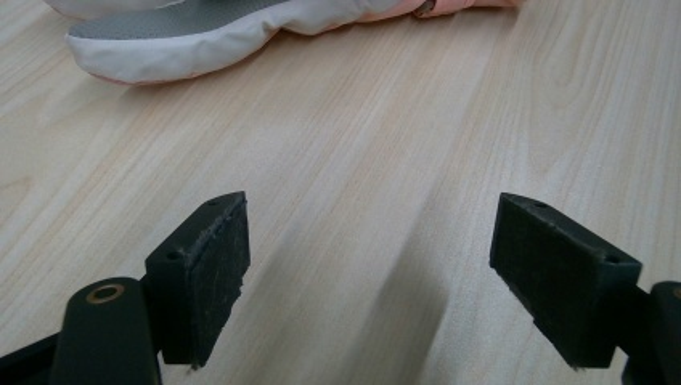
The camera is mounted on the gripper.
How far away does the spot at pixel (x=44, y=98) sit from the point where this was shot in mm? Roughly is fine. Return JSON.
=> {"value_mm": 136}
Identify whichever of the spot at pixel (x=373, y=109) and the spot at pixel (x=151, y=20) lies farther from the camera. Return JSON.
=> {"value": "spot at pixel (x=373, y=109)"}
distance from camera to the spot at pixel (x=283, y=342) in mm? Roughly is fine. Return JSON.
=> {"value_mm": 109}
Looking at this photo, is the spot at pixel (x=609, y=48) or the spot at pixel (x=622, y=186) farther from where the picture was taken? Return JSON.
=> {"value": "spot at pixel (x=609, y=48)"}
